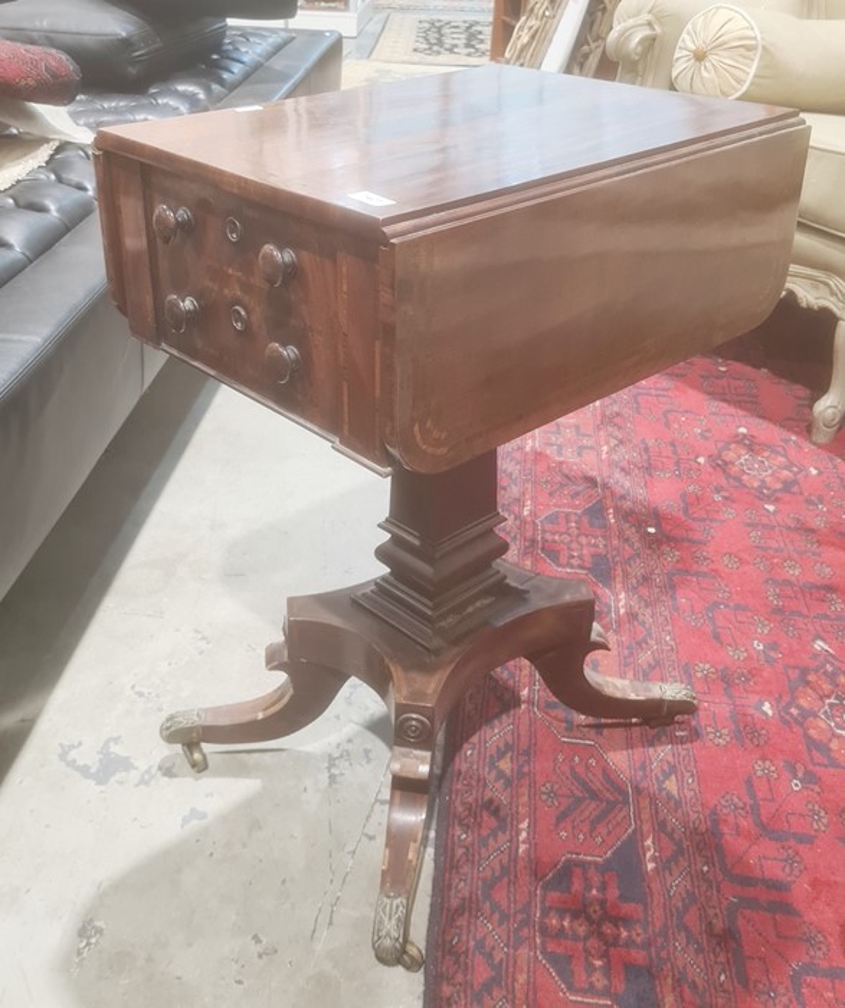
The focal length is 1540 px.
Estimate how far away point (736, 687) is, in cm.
175.9
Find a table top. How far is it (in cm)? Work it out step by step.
Pixel: (431, 140)
Endpoints: (102, 146), (793, 117)
Size in the image = √((793 − 102)² + (146 − 117)²) = 692 px
Actual size ≈ 58.0 cm
Depth = focal length × actual size / size in the image = 1540 × 58.0 / 692 = 129.1 cm
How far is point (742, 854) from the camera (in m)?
1.540
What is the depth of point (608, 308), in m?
1.272
